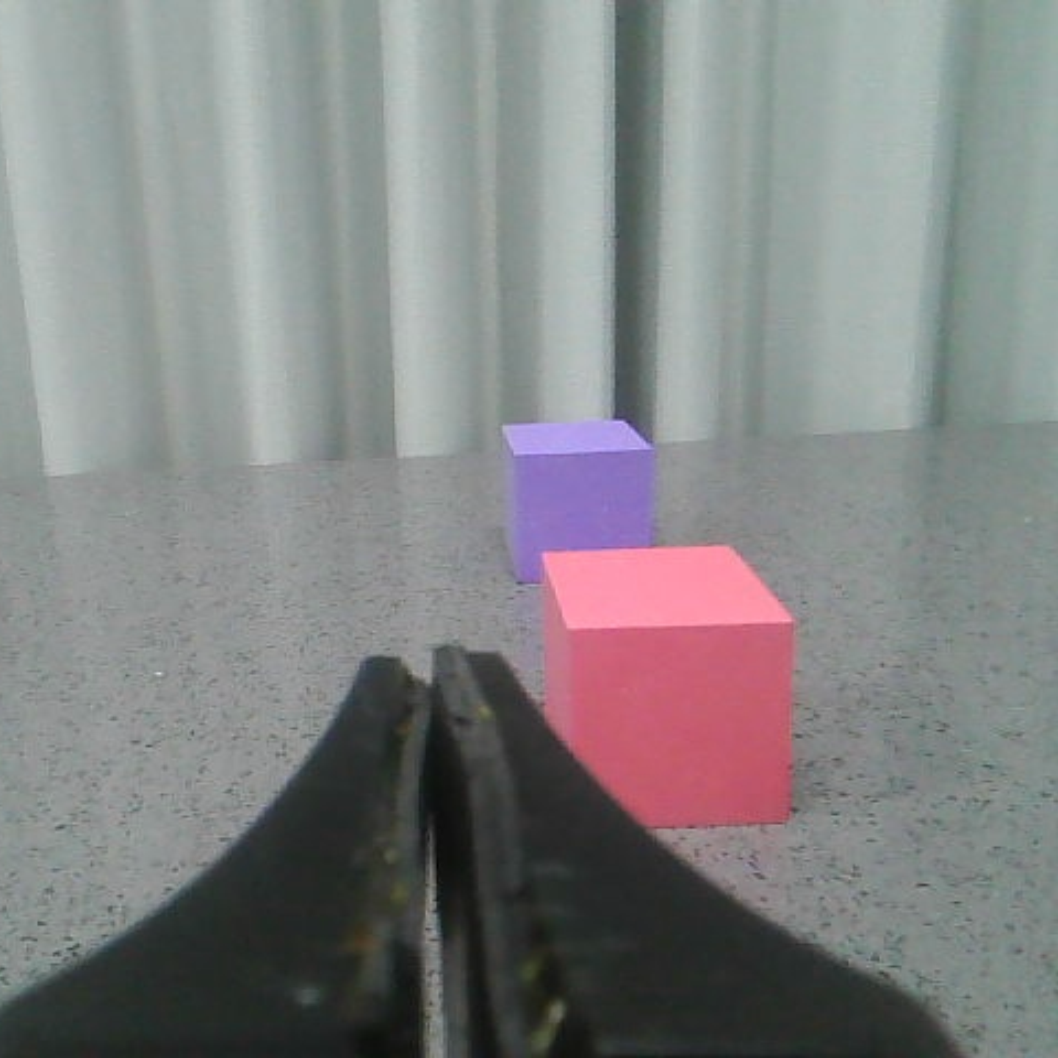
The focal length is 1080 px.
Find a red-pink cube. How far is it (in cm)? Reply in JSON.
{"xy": [668, 640], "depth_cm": 28.7}
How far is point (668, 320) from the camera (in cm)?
72.0
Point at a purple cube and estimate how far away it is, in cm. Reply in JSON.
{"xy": [580, 474], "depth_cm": 47.4}
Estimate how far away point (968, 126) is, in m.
0.715
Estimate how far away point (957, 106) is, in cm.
70.0
